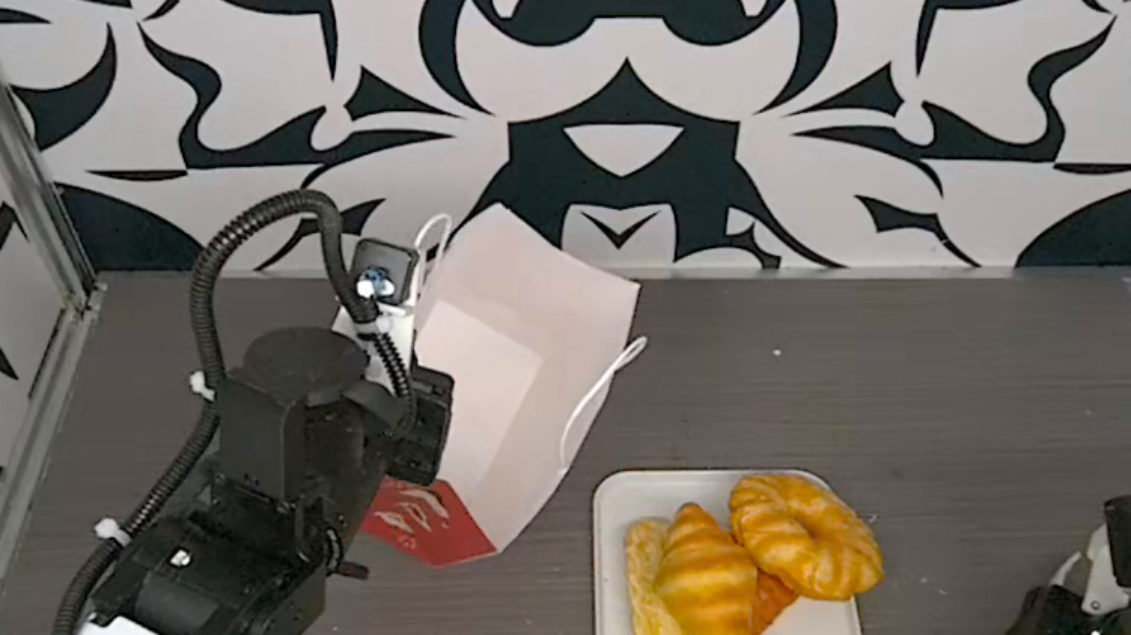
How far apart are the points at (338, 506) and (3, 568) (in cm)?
61.5
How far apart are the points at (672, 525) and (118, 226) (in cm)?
68.9
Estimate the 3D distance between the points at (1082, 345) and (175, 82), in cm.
95.5
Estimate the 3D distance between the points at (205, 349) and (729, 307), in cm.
79.0
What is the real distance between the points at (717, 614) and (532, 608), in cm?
16.6
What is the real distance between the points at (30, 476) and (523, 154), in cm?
57.9
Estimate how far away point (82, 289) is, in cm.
125.8
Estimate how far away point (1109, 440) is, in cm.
111.1
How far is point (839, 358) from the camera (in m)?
1.204
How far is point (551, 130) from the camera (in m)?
1.140
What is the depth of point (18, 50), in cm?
105.8
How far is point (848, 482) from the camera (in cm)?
106.1
